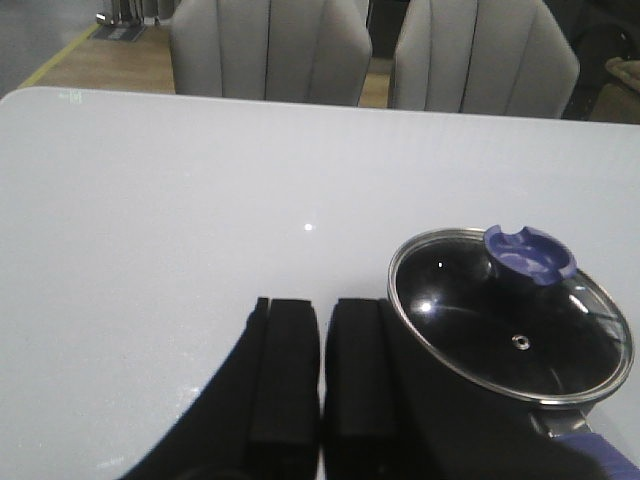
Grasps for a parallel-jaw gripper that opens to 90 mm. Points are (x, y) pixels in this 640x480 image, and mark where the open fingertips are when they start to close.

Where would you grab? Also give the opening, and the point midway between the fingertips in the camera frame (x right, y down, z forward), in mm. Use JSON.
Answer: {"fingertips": [[458, 268], [578, 301]], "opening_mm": 81, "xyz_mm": [139, 46, 353]}

